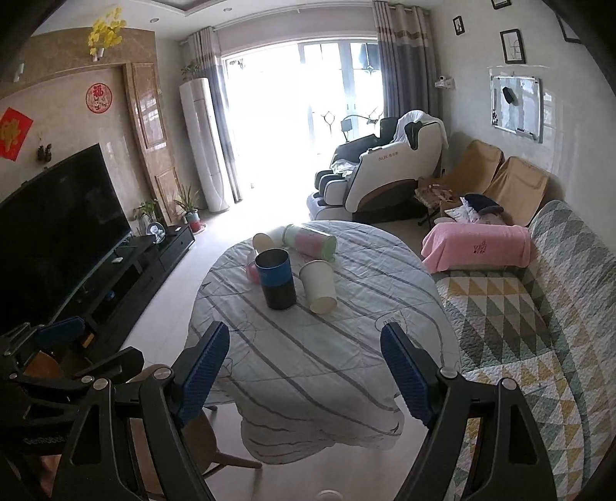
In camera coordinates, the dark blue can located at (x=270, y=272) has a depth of 41.9 centimeters.
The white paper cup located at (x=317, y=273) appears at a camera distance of 46.2 centimeters.
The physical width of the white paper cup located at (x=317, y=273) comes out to 5.8 centimeters.
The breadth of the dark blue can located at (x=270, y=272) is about 6.0 centimeters.
